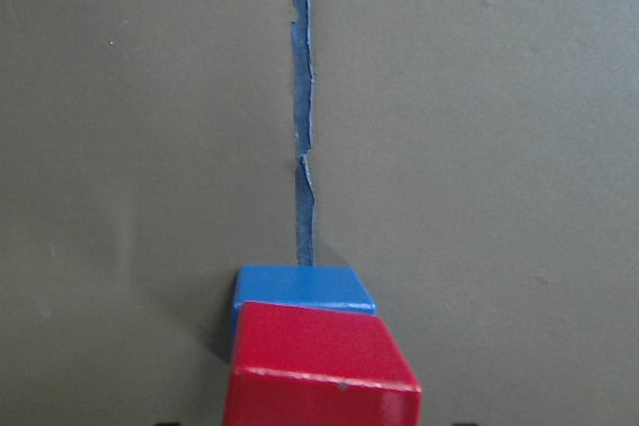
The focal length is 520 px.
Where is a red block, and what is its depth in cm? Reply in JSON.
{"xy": [309, 366], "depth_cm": 14.1}
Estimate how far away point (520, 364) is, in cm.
23.9
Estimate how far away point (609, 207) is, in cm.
23.5
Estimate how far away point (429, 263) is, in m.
0.234
